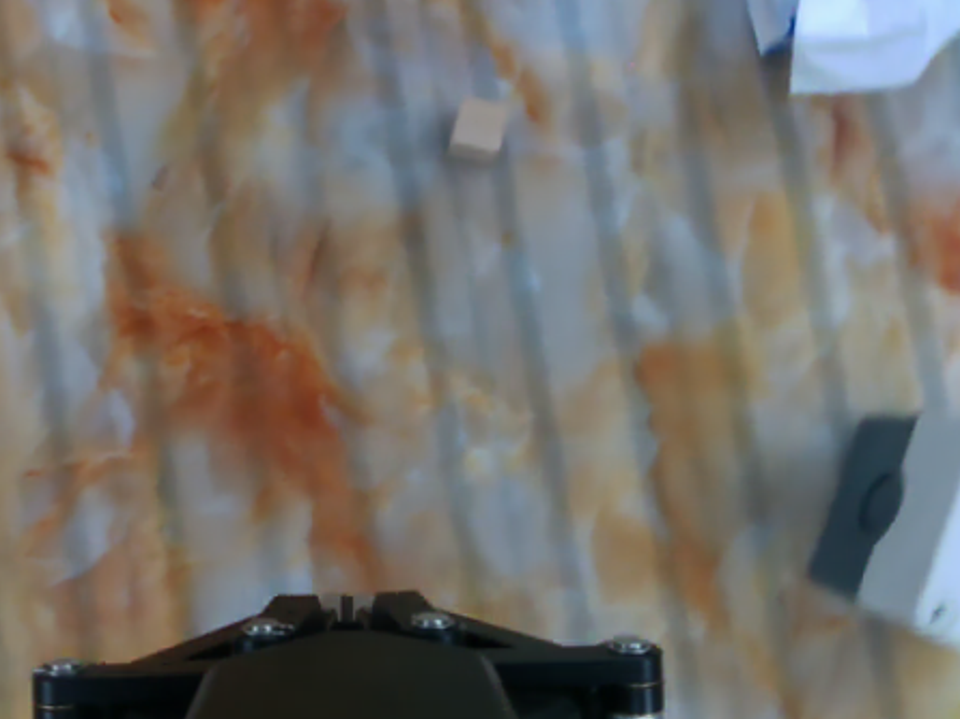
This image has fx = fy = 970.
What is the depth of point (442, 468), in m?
0.406
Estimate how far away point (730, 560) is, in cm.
40.3
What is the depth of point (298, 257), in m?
0.411
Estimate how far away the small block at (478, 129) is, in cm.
39.1
